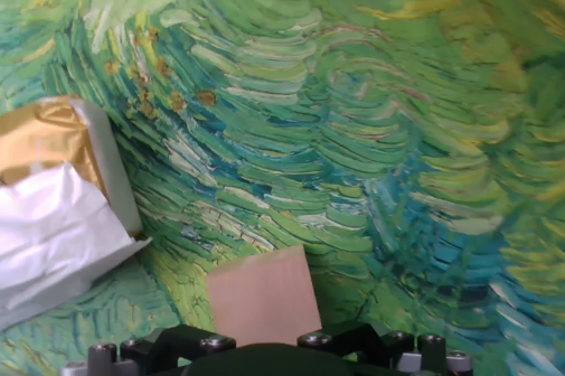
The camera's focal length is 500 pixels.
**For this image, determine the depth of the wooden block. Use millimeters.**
The wooden block sits about 288mm away.

